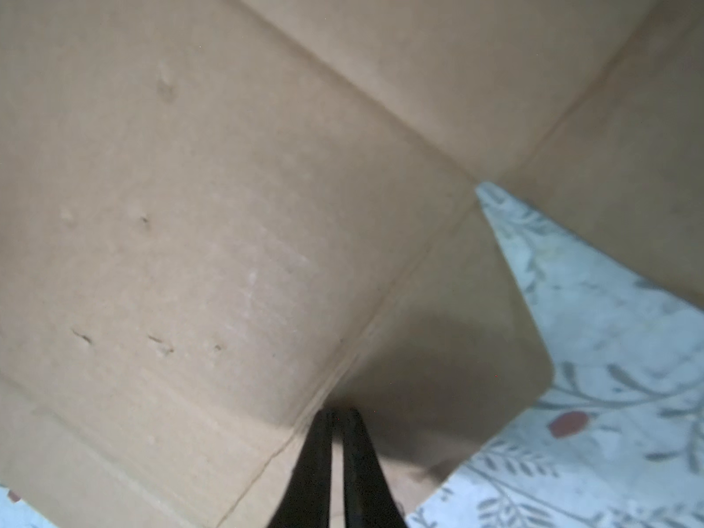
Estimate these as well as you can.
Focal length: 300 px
the depth at the point at x=26, y=148? 8.5 centimeters
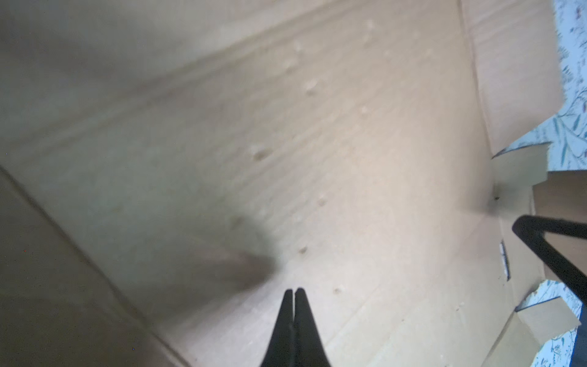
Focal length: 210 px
the depth at the point at x=503, y=337? 25.4 centimeters
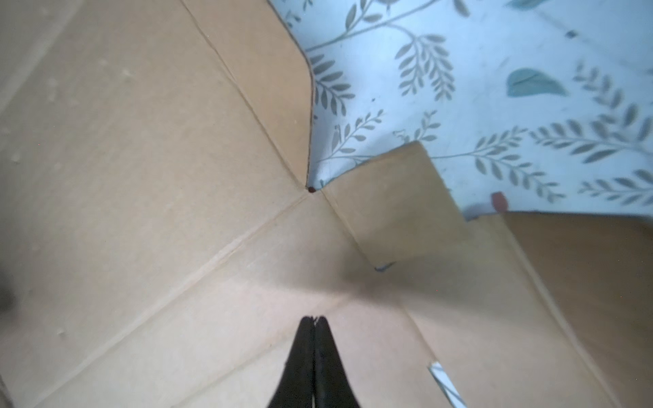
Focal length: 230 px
the depth at the point at x=164, y=280? 13.9 centimeters
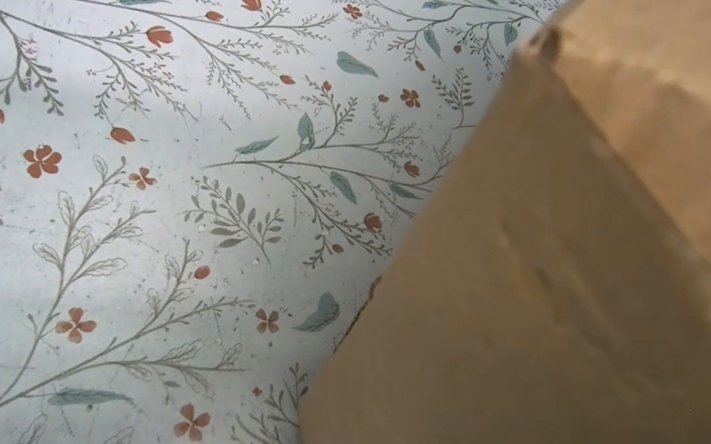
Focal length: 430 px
the depth at the point at x=220, y=242? 21.3 centimeters
